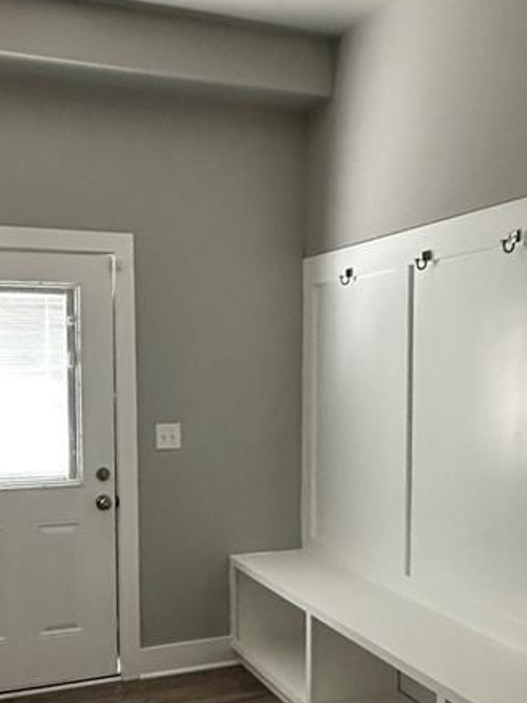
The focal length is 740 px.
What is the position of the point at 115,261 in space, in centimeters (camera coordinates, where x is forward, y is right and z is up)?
(340, -68, 41)

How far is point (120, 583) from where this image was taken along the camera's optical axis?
3.36 meters

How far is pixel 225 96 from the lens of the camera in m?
3.52

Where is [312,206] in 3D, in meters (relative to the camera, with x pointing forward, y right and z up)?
(3.80, 0.23, 0.71)

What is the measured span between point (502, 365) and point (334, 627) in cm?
113

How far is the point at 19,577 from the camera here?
3.17 m

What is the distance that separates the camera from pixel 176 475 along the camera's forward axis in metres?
3.52

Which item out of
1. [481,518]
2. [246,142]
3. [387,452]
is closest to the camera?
[481,518]

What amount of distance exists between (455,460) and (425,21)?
65.9 inches

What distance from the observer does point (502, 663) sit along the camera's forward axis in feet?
7.67

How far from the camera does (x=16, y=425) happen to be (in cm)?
318

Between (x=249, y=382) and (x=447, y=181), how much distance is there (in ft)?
4.41

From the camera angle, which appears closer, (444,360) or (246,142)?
(444,360)

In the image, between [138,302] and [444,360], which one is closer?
[444,360]

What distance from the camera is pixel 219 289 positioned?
12.0 ft

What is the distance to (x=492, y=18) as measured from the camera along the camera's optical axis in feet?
8.91

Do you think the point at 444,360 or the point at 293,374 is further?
the point at 293,374

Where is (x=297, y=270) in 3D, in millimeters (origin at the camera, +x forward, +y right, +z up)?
(3834, 164, 398)

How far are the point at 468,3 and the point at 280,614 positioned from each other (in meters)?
2.78

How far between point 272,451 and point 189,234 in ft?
3.77

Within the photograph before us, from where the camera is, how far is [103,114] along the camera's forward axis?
341 centimetres

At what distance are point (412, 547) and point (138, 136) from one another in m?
2.18

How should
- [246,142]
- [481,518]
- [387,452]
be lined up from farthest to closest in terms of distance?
[246,142] > [387,452] > [481,518]
